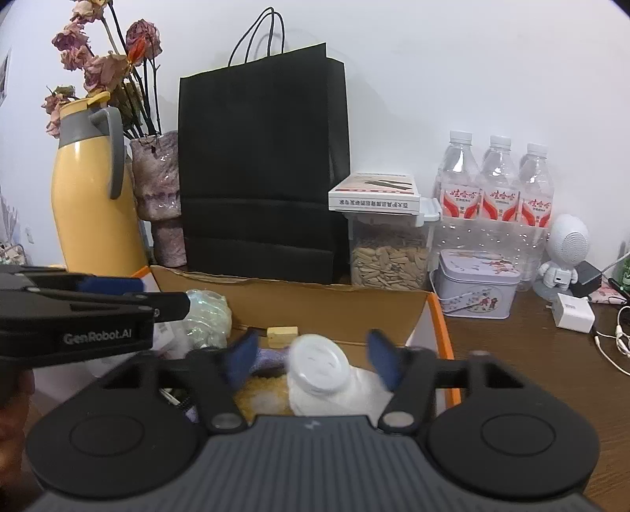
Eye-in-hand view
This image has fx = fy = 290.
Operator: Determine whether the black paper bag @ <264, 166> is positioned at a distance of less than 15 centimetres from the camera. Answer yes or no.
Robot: No.
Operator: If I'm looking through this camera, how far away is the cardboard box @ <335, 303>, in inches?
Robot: Approximately 11.1 inches.
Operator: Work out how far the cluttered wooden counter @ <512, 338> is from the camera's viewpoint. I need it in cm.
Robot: Depth: 28.3 centimetres.
